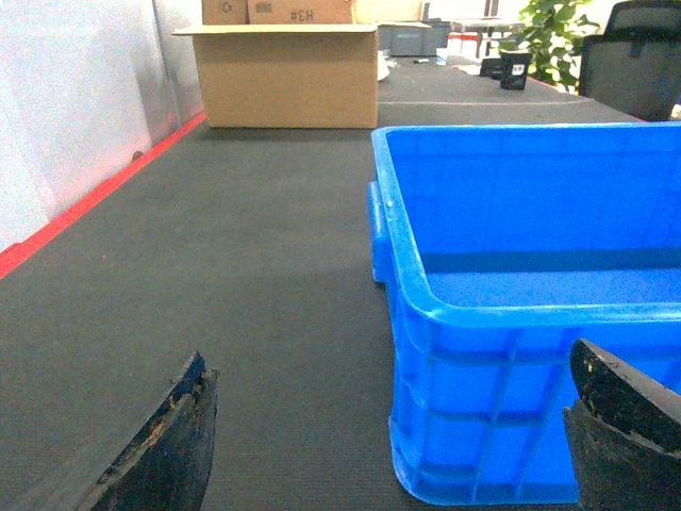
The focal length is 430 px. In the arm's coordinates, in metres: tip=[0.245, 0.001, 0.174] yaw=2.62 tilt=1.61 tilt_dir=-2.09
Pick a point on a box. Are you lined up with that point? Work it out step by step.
Box: pixel (531, 314)
Spot straight below the gripper: below the picture
Offset right in the picture ~ 0.075 m
Offset up in the picture ~ 0.088 m
Picture right, in the arm's axes = (cos(yaw), sin(yaw)) = (cos(2.62), sin(2.62)) = (-0.867, 0.498)
Picture up, in the arm's axes = (-sin(yaw), cos(yaw)) = (-0.498, -0.867)
Move = offset right * picture right + offset up * picture up = 0.075 * (-0.867, 0.498) + 0.088 * (-0.498, -0.867) = (-0.109, -0.039) m
Target = tip + move = (0.245, 0.001) + (-0.109, -0.039) = (0.136, -0.038) m
Length of the move = sqrt((-0.109)**2 + (-0.039)**2) = 0.116 m
Lined up (within 0.02 m)? 0.116 >= 0.02, so no
